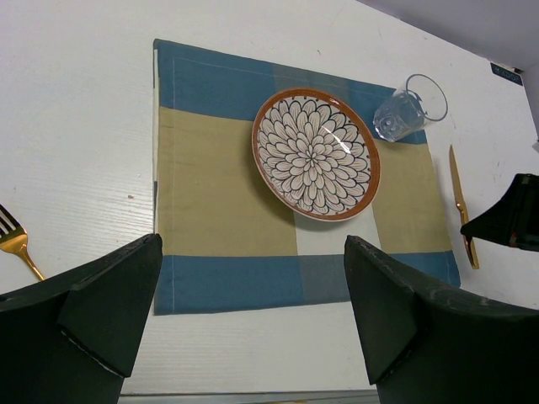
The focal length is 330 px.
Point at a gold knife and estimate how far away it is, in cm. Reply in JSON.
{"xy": [457, 189], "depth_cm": 57.9}
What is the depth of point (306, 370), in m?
0.404
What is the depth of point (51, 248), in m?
0.343
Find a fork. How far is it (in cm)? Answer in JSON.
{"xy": [13, 236], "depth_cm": 33.4}
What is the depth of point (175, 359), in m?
0.355
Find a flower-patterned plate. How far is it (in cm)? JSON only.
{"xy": [315, 151], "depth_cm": 49.9}
